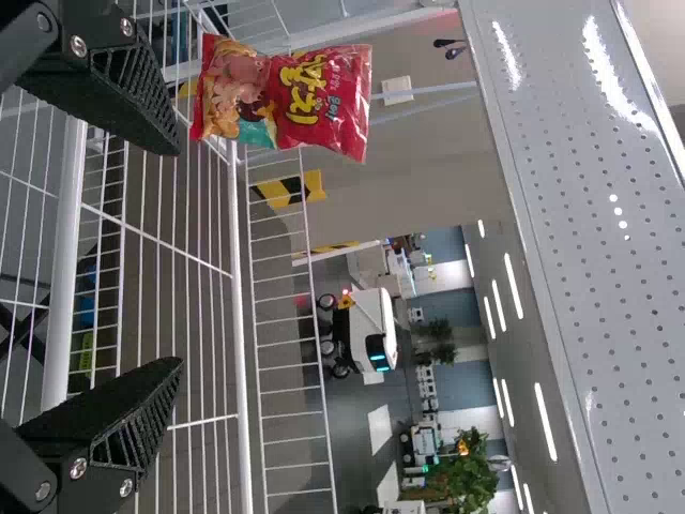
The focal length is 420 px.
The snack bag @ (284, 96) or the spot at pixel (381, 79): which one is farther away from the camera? the spot at pixel (381, 79)
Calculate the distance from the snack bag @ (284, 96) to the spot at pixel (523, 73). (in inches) approx. 11.7 in
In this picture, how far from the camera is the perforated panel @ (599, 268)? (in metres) approx. 0.442 m
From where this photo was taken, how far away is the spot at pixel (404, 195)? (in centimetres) approx. 185.3 cm
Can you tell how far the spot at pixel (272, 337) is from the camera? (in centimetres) approx. 107.7 cm
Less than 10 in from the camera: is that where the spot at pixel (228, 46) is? no
